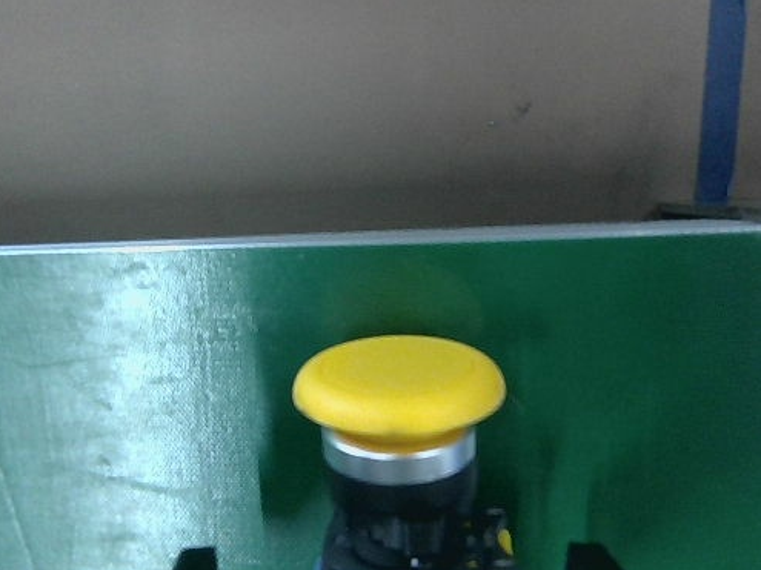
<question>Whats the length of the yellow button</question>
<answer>1.7 in</answer>
